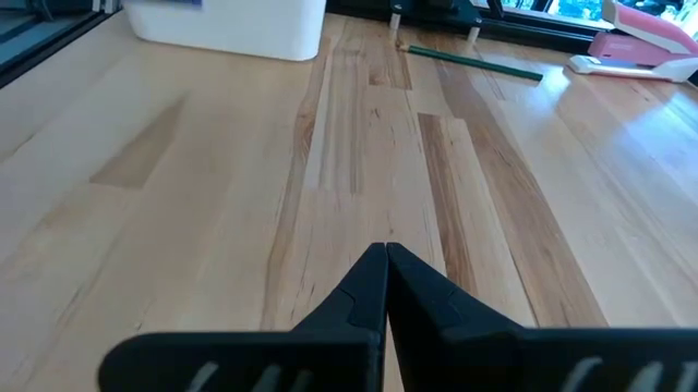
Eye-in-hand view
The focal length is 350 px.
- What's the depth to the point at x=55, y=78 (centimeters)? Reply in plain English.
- 27.5 cm.
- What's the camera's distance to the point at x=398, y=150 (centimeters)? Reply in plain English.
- Somewhere near 27.6 cm.
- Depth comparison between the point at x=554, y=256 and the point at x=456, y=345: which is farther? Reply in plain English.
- Farther: the point at x=554, y=256
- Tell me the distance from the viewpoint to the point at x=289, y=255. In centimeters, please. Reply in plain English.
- I'd estimate 19.3 cm.
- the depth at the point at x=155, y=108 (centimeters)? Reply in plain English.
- Approximately 26.8 cm.
